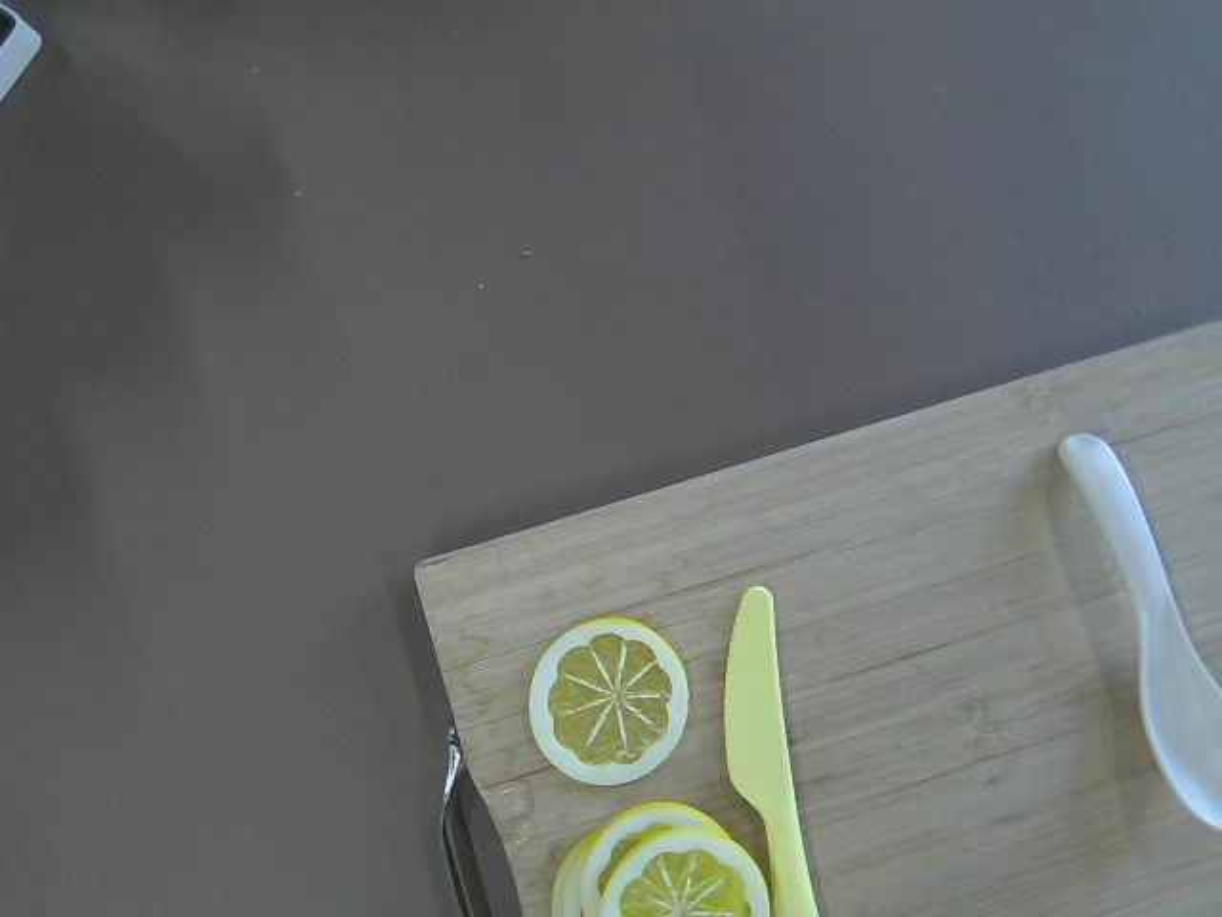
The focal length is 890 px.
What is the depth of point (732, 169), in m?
0.357
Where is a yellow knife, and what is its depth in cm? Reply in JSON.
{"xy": [757, 749], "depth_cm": 32.1}
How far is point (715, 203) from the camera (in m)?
0.356
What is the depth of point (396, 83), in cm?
35.2
